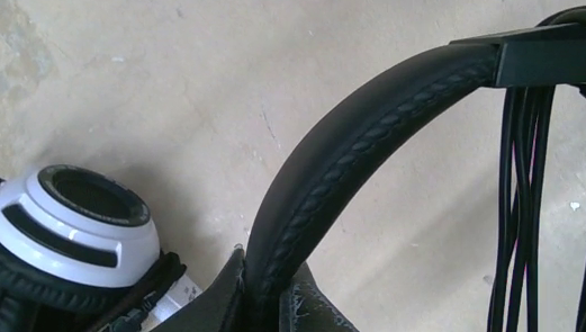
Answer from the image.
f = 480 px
distance camera the spot at (149, 20)
[meters] Answer in JSON.
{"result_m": 0.335}

For this image, determine the depth of the spot at (439, 68). [meters] Answer in JSON.
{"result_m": 0.100}

Give me the depth of the spot at (155, 167). [meters] Answer in JSON.
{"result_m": 0.336}

Can you tell if the spot at (200, 28) is more than 0.4 meters away from the camera? Answer in JSON.
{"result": false}

